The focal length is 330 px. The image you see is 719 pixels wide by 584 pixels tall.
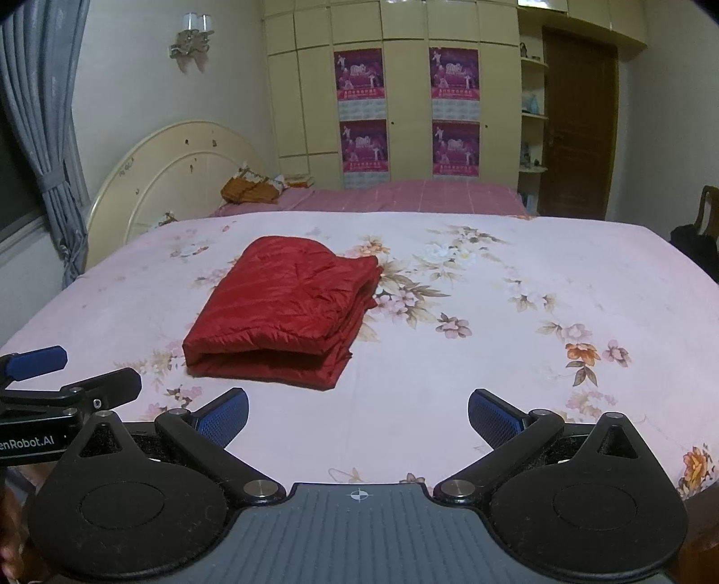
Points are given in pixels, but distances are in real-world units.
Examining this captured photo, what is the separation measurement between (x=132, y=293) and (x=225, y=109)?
1.787 metres

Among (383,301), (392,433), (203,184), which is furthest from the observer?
(203,184)

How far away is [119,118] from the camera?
108.7 cm

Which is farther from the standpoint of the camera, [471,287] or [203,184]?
[203,184]

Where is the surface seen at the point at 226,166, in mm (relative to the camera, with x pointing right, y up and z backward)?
(-899, 963, -1944)

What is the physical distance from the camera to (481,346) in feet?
1.660

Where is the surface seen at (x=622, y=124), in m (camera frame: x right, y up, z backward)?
(2.448, 1.804, -2.152)

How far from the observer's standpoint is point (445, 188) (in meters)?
2.098

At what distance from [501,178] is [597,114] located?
1330 millimetres

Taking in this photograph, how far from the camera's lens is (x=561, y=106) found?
2272mm

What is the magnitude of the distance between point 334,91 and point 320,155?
0.563m

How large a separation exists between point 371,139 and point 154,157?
169.7cm

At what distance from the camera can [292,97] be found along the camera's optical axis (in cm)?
233.8

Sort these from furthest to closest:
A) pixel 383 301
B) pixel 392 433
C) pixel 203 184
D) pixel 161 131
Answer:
pixel 203 184 → pixel 161 131 → pixel 383 301 → pixel 392 433

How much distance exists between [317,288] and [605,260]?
2.438ft

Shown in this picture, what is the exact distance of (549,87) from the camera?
2197 millimetres

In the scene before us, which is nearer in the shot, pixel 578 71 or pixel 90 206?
pixel 90 206

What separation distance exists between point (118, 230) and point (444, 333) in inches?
57.31

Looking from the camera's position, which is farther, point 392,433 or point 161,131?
point 161,131

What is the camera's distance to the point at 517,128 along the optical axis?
2.180 metres

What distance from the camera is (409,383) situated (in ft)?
1.498

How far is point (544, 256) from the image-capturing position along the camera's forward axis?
74.4 centimetres

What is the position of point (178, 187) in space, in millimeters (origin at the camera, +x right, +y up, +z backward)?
(-1007, 687, -1551)
